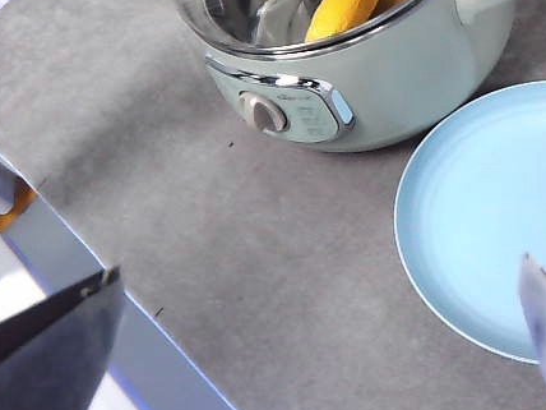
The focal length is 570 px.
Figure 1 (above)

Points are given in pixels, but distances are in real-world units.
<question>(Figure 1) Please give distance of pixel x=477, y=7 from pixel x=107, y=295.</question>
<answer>30.7 centimetres.</answer>
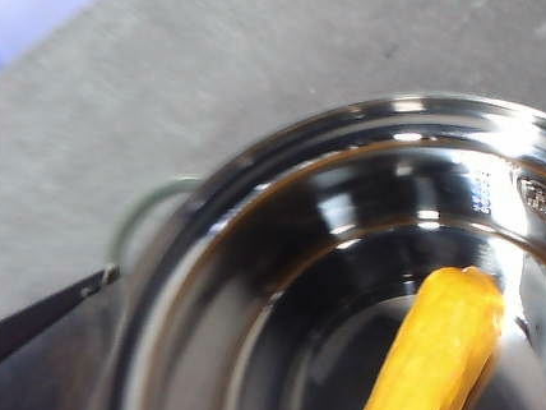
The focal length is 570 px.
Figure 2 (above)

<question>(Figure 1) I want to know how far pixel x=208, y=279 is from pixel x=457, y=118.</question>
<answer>23.1 centimetres.</answer>
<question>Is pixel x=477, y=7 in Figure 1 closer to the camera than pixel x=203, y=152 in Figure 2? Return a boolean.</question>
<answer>True</answer>
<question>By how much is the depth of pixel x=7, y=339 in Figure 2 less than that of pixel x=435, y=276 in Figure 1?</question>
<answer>28.6 centimetres.</answer>
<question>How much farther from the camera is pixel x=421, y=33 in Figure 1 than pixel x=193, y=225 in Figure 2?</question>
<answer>8.6 centimetres.</answer>
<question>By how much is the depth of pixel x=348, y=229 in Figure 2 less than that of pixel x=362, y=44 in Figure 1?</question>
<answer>5.3 centimetres.</answer>
